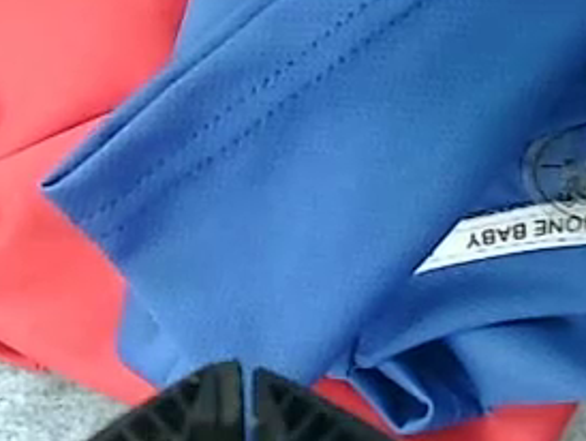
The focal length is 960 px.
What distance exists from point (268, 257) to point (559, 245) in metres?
0.060

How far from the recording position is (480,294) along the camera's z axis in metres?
0.200

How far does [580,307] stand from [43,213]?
0.113 m

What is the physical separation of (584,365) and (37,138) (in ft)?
0.410

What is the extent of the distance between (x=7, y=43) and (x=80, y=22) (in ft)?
0.060

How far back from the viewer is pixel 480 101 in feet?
0.591

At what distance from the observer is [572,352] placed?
0.199 meters

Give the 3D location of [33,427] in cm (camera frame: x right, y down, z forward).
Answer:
(-6.8, 5.4, 25.5)

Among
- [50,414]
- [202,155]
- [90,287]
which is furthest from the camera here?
[50,414]

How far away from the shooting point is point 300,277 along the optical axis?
0.611ft

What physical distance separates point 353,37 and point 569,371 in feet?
0.266

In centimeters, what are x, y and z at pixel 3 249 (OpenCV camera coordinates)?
(-6.2, 0.6, 20.7)

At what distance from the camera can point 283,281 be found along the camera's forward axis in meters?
0.187

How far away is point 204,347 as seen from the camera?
0.191 meters

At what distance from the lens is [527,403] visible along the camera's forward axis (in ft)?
0.660

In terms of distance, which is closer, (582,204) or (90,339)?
(582,204)

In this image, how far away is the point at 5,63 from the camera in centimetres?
21.1

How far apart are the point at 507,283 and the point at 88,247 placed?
0.088m

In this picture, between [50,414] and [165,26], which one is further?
[50,414]

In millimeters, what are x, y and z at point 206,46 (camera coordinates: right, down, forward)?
(-16, -33, 181)

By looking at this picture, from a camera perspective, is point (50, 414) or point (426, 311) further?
point (50, 414)

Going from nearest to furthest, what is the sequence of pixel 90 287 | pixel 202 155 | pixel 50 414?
pixel 202 155, pixel 90 287, pixel 50 414

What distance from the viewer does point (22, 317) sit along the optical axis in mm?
216
